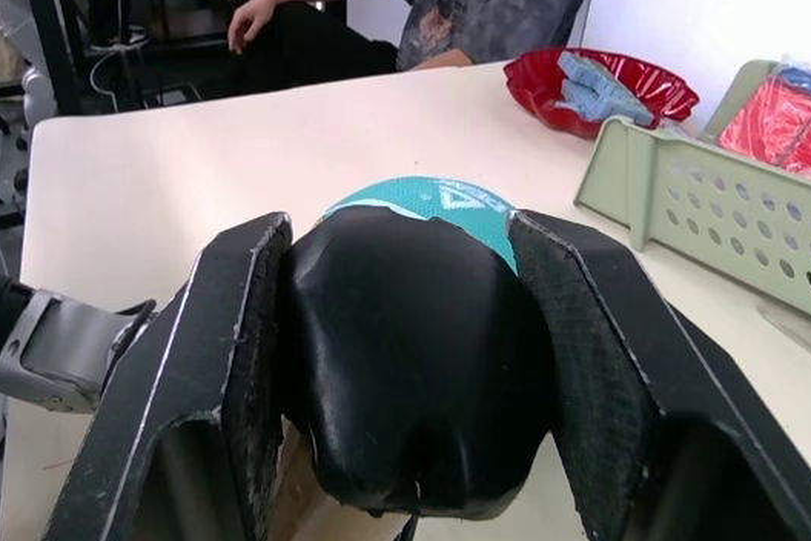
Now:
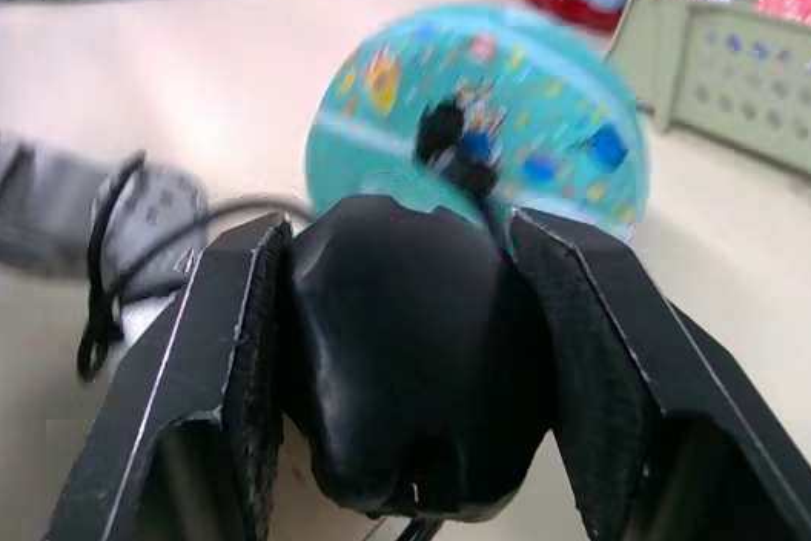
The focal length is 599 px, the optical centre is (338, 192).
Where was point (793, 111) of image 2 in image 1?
[754, 239]
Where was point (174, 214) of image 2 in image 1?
hidden
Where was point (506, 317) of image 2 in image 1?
on the gripper
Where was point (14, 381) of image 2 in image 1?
[35, 502]
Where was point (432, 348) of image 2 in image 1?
on the gripper
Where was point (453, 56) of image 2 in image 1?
hidden
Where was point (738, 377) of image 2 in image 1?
on the gripper
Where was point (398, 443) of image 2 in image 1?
on the gripper
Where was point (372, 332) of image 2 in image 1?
on the gripper
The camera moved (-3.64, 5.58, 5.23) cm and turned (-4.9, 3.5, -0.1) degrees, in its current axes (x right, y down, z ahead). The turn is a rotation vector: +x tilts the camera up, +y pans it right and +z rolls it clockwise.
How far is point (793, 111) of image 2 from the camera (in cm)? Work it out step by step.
Match in image 1: (754, 239)
Lens distortion: too large to triangulate
Depth: about 43.1 cm
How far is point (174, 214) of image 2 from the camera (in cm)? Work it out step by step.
Match in image 1: hidden, so can't triangulate
Depth: about 28.3 cm
